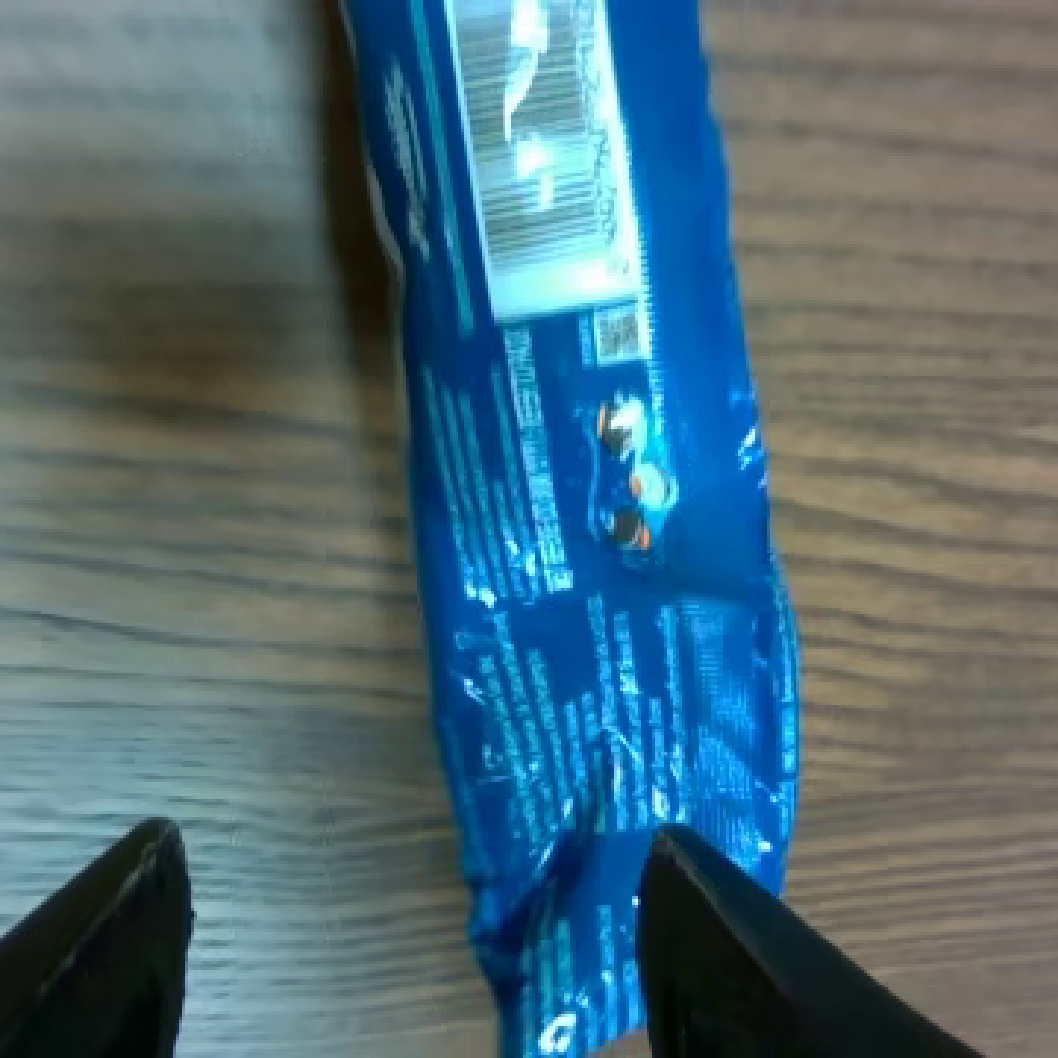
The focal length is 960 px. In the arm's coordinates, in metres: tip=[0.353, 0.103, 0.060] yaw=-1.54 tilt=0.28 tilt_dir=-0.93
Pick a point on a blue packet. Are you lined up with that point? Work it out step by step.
Blue packet: at (609, 627)
Where the gripper would land: (318, 635)
Error right in the image: about 0.033 m
Error up in the image: about 0.014 m
Image right, in the arm's axes = (cos(yaw), sin(yaw)) = (cos(-1.54), sin(-1.54)) = (0.031, -1.000)
Image up, in the arm's axes = (-sin(yaw), cos(yaw)) = (1.000, 0.031)
Move = error right * image right + error up * image up = 0.033 * (0.031, -1.000) + 0.014 * (1.000, 0.031) = (0.015, -0.033) m
New position = tip + move = (0.353, 0.103) + (0.015, -0.033) = (0.368, 0.070) m
Length of the move = sqrt(0.015^2 + (-0.033)^2) = 0.036 m
Lined up (within 0.02 m)? 0.036 >= 0.02, so no
